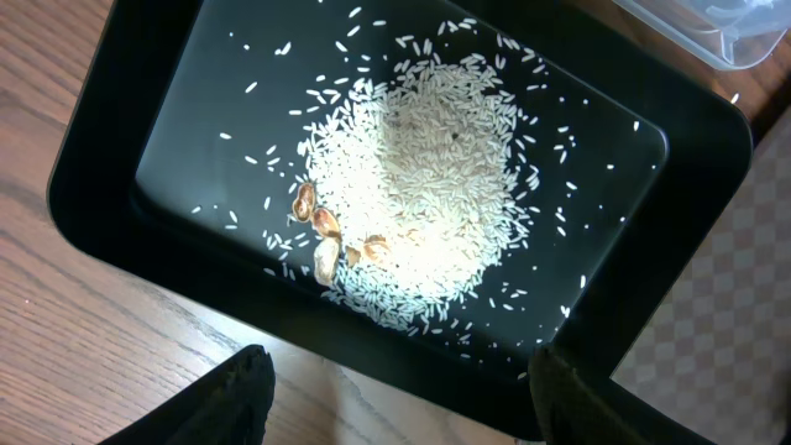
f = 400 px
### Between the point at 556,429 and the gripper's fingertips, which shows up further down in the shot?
The point at 556,429 is further down in the shot.

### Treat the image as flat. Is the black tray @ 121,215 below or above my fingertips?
In the image, the black tray @ 121,215 is above the fingertips.

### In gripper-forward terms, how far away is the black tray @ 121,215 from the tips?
110 millimeters along the approach axis.

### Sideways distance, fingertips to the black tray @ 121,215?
For the black tray @ 121,215: 139 millimeters left.

